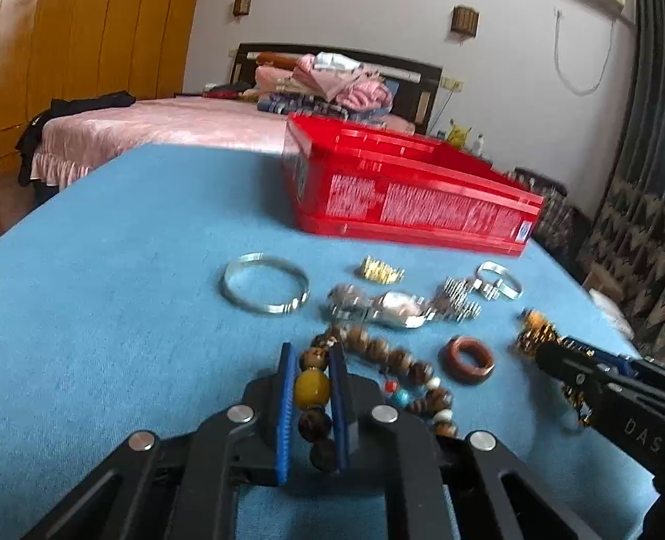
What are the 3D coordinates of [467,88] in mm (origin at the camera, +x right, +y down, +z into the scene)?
(1039, -1367, 1996)

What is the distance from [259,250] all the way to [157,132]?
28.36 inches

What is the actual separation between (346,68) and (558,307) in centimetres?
142.0

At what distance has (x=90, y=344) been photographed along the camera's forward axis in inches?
4.34

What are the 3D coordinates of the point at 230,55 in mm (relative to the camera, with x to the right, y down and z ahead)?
(-1014, -2238, 2661)

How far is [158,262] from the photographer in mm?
171

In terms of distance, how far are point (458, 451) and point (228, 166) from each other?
38.0cm

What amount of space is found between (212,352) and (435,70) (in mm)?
2590

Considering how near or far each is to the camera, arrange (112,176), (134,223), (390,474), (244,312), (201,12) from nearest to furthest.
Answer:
1. (390,474)
2. (244,312)
3. (134,223)
4. (112,176)
5. (201,12)

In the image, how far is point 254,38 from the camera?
8.143ft

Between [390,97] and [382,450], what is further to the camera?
[390,97]

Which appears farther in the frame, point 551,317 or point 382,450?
point 551,317

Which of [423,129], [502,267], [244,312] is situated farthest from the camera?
[423,129]

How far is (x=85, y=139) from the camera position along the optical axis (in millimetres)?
813

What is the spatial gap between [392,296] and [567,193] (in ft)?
8.464

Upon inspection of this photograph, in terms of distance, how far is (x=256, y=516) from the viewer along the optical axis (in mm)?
74

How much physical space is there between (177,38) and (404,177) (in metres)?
3.904

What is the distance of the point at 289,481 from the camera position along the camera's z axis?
0.286 ft

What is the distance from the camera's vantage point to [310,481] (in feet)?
0.291

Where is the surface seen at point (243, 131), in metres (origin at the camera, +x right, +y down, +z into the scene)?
(-0.258, -0.412, 0.857)

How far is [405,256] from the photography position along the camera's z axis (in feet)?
0.802

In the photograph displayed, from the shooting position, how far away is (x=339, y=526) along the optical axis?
0.076 metres

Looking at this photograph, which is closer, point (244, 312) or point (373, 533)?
point (373, 533)
